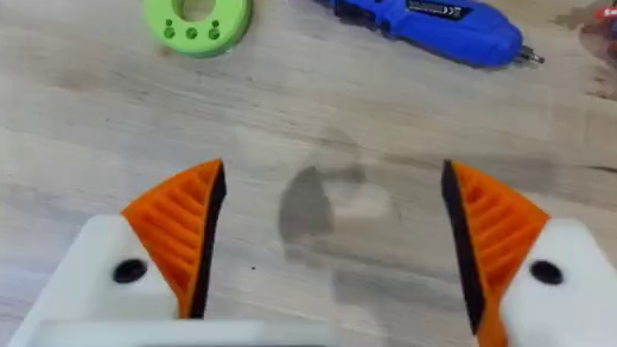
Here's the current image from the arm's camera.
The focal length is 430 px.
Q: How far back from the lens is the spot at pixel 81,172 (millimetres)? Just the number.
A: 396
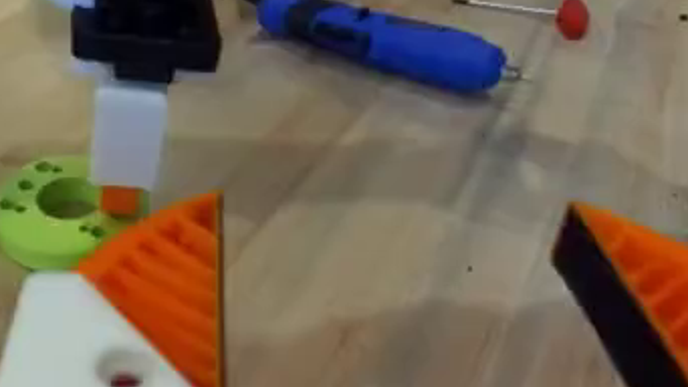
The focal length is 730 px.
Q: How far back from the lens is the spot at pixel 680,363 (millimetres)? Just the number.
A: 165
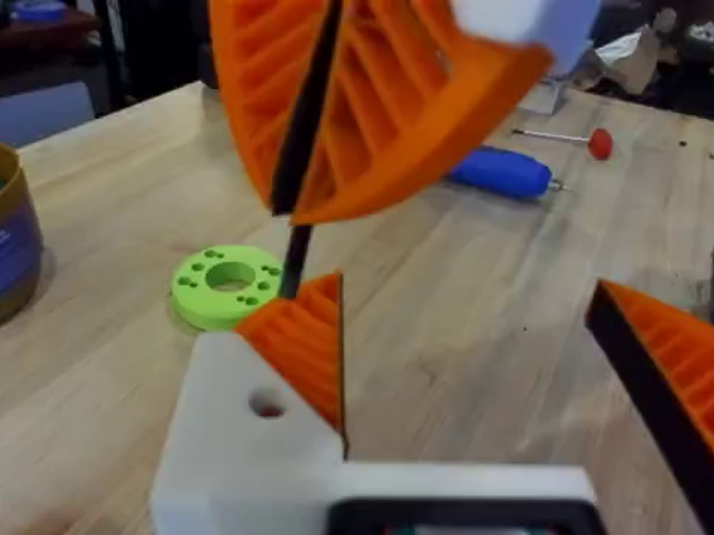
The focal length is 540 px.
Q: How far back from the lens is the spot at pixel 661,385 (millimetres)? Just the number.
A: 133
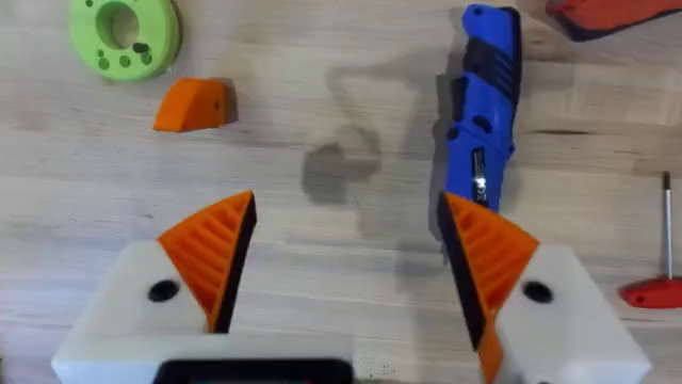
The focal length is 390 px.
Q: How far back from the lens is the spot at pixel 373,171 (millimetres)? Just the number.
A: 358
